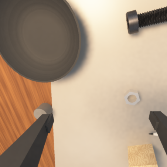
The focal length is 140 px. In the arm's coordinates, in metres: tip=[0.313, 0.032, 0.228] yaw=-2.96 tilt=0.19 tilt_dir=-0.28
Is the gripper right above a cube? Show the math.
Cube: at (143, 165)
Where the gripper would land: (111, 70)
Error right in the image ≈ 0.069 m
Error up in the image ≈ -0.169 m
Image right, in the arm's axes = (cos(yaw), sin(yaw)) = (cos(-2.96), sin(-2.96)) = (-0.984, -0.181)
Image up, in the arm's axes = (-sin(yaw), cos(yaw)) = (0.181, -0.984)
Move = error right × image right + error up × image up = 0.069 × (-0.984, -0.181) + (-0.169) × (0.181, -0.984) = (-0.098, 0.154) m
Target = tip + move = (0.313, 0.032) + (-0.098, 0.154) = (0.215, 0.186) m
Length of the move = √((-0.098)² + 0.154²) = 0.183 m
Lined up (within 0.02 m)? 0.183 ≥ 0.02, so no
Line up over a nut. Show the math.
Nut: at (133, 100)
Where the gripper would land: (111, 70)
Error right in the image ≈ 0.043 m
Error up in the image ≈ -0.056 m
Image right, in the arm's axes = (cos(yaw), sin(yaw)) = (cos(-2.96), sin(-2.96)) = (-0.984, -0.181)
Image up, in the arm's axes = (-sin(yaw), cos(yaw)) = (0.181, -0.984)
Move = error right × image right + error up × image up = 0.043 × (-0.984, -0.181) + (-0.056) × (0.181, -0.984) = (-0.052, 0.047) m
Target = tip + move = (0.313, 0.032) + (-0.052, 0.047) = (0.261, 0.079) m
Length of the move = √((-0.052)² + 0.047²) = 0.070 m
Lined up before moving (within 0.02 m)? 0.070 ≥ 0.02, so no
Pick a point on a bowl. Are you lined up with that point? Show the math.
Bowl: at (37, 33)
Where the gripper would land: (111, 70)
Error right in the image ≈ -0.131 m
Error up in the image ≈ 0.062 m
Image right, in the arm's axes = (cos(yaw), sin(yaw)) = (cos(-2.96), sin(-2.96)) = (-0.984, -0.181)
Image up, in the arm's axes = (-sin(yaw), cos(yaw)) = (0.181, -0.984)
Move = error right × image right + error up × image up = -0.131 × (-0.984, -0.181) + 0.062 × (0.181, -0.984) = (0.140, -0.037) m
Target = tip + move = (0.313, 0.032) + (0.140, -0.037) = (0.453, -0.005) m
Length of the move = √(0.140² + (-0.037)²) = 0.145 m
Lined up (within 0.02 m)? 0.145 ≥ 0.02, so no
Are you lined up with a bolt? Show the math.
Bolt: at (154, 17)
Where the gripper would land: (111, 70)
Error right in the image ≈ 0.058 m
Error up in the image ≈ 0.083 m
Image right, in the arm's axes = (cos(yaw), sin(yaw)) = (cos(-2.96), sin(-2.96)) = (-0.984, -0.181)
Image up, in the arm's axes = (-sin(yaw), cos(yaw)) = (0.181, -0.984)
Move = error right × image right + error up × image up = 0.058 × (-0.984, -0.181) + 0.083 × (0.181, -0.984) = (-0.042, -0.092) m
Target = tip + move = (0.313, 0.032) + (-0.042, -0.092) = (0.271, -0.060) m
Length of the move = √((-0.042)² + (-0.092)²) = 0.101 m
Lined up (within 0.02 m)? 0.101 ≥ 0.02, so no
